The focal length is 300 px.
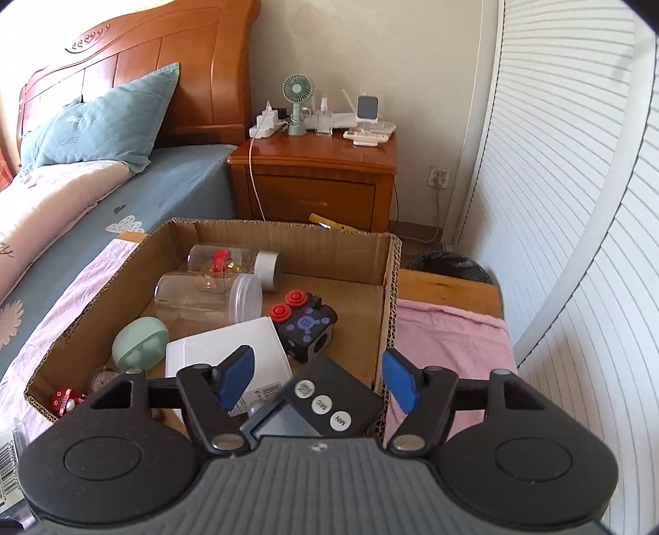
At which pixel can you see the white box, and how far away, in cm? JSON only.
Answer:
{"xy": [199, 347], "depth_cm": 19.7}

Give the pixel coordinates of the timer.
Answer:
[325,405]

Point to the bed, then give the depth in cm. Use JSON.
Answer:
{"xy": [124, 194], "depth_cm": 70.5}

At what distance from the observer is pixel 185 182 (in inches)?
28.71

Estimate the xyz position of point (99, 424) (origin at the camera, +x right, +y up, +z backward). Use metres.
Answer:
(-0.050, -0.032, -0.051)

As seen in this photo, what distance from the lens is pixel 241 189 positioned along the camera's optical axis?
86.7 cm

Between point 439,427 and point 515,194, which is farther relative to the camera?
point 515,194

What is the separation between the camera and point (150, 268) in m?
0.29

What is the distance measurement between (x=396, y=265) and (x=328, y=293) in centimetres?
8.6

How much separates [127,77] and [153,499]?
1.38 metres

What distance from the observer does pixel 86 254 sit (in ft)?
1.71

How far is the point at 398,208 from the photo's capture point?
1235 mm

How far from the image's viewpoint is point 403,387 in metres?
0.10

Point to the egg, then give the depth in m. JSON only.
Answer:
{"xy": [140, 344], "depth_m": 0.222}

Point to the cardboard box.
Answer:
(387, 296)

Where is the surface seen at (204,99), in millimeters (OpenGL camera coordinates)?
(-391, 624, -859)

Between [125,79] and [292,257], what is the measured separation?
1217mm

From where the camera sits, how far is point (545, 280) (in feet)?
1.64

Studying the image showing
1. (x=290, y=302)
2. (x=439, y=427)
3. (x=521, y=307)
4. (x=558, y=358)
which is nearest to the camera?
(x=439, y=427)

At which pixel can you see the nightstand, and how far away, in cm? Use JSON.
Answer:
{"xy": [313, 165], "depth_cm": 76.6}

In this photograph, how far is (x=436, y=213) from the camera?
121.1cm

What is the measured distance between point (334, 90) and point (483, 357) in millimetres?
1036

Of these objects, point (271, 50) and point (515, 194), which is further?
point (271, 50)
